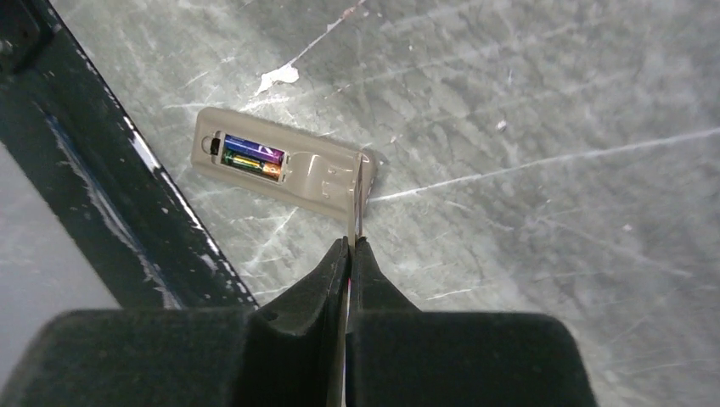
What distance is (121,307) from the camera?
1.053 ft

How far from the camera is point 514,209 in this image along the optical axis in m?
0.236

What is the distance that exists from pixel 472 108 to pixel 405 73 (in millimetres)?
48

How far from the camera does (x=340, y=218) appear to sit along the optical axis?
0.247m

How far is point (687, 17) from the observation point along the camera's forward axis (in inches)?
7.80

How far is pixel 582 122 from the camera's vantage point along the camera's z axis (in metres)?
0.218

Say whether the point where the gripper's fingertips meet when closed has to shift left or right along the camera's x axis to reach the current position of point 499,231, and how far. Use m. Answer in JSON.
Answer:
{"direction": "right", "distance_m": 0.093}

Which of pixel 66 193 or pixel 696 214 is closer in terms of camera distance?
pixel 696 214

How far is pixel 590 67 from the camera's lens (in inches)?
8.36

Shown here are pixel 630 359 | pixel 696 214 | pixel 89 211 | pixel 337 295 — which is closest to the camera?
pixel 337 295

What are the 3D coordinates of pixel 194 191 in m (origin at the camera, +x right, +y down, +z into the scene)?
(-0.135, -0.008, 0.288)

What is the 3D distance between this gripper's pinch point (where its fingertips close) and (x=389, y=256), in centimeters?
11.5

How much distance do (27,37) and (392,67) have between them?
0.290 m

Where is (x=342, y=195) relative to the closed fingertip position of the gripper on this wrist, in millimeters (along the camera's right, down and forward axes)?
(-10, -23, 88)

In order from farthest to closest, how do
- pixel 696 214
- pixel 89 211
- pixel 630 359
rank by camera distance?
1. pixel 89 211
2. pixel 630 359
3. pixel 696 214

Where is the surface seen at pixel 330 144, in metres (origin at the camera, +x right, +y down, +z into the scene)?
(-0.023, -0.037, 0.240)

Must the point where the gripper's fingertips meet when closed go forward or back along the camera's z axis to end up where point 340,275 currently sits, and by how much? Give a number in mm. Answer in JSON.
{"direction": "back", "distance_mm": 47}

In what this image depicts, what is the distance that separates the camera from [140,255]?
12.03 inches

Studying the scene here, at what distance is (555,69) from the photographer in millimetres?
216

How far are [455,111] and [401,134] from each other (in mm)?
37

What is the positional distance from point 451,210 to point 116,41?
0.283 m

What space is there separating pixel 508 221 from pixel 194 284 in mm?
249

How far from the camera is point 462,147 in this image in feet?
0.776

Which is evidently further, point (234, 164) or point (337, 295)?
point (234, 164)

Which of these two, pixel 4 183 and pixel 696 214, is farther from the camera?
pixel 4 183

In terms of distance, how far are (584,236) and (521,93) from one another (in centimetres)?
9.8

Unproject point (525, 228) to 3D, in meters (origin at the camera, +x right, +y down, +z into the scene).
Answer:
(0.103, 0.017, 0.236)
